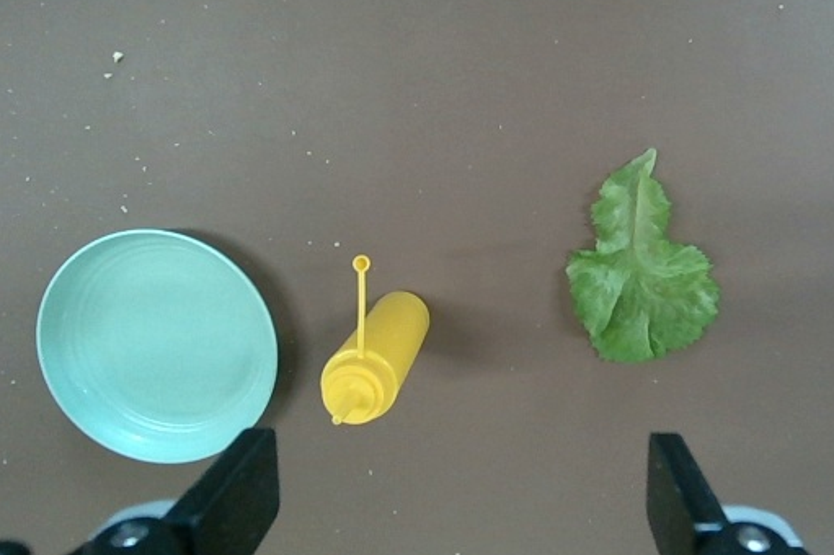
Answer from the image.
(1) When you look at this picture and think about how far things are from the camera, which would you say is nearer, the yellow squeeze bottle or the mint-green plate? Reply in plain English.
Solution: Of the yellow squeeze bottle and the mint-green plate, the shallower in depth is the yellow squeeze bottle.
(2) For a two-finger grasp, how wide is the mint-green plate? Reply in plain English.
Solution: The breadth of the mint-green plate is about 19.5 cm.
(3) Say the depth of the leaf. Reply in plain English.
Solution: The estimated depth of the leaf from the camera is 50.6 cm.
